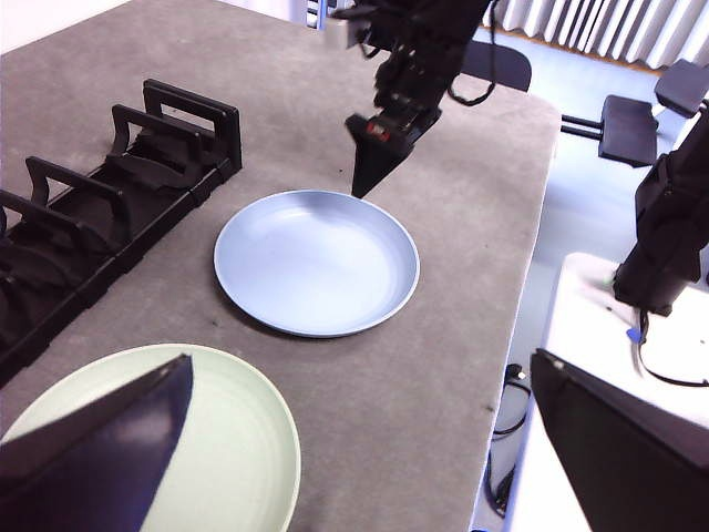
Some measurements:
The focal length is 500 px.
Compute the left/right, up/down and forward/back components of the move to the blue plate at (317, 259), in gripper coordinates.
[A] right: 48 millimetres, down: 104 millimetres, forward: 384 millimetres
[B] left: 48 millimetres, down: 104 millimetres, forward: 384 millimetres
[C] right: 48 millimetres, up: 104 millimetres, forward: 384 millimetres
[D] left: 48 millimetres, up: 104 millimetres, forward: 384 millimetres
B
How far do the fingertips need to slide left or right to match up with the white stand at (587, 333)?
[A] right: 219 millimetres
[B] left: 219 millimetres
A
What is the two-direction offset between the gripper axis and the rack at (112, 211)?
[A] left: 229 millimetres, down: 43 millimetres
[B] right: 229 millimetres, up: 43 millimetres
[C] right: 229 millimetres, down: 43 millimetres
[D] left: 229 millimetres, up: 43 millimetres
A
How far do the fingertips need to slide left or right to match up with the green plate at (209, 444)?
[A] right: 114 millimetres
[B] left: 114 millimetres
B
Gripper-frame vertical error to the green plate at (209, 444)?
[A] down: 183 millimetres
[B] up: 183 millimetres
A
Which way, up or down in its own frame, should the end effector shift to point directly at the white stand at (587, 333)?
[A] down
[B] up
A
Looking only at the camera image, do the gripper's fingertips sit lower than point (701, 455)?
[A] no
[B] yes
A
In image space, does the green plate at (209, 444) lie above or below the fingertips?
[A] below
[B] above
A
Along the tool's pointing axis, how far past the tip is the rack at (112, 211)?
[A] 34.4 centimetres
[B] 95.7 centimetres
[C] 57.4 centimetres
A
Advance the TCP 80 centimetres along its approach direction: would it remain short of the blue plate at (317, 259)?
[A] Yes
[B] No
B
